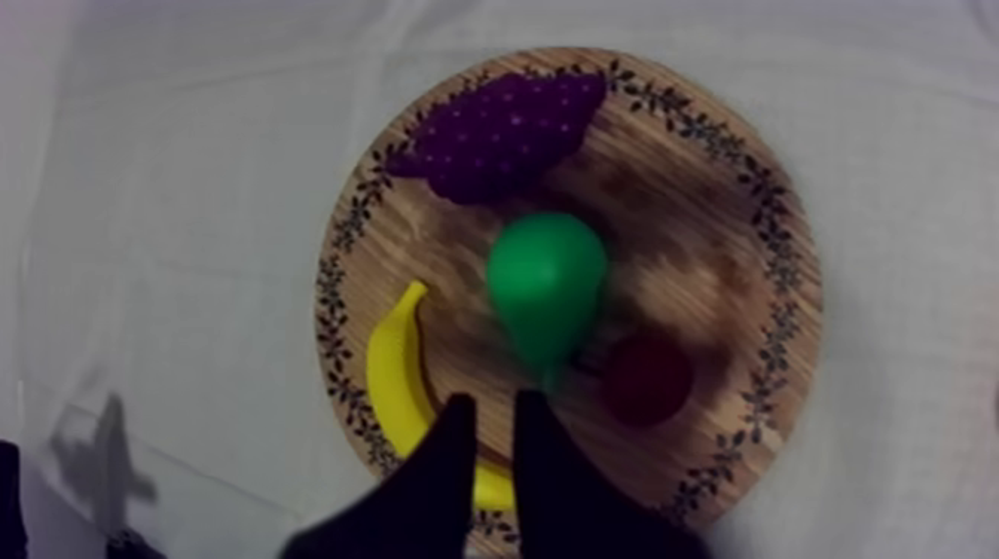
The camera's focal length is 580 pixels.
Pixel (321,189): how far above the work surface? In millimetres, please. 0
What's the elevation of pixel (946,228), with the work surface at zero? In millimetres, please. 0
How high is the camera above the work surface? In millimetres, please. 322
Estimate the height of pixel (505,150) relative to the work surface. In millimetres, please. 42
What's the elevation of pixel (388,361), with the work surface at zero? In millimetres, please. 28
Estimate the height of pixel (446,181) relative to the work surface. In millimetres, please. 43
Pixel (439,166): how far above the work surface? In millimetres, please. 49
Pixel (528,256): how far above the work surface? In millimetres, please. 53
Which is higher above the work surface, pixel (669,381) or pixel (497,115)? pixel (497,115)
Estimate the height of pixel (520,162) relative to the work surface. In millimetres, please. 34
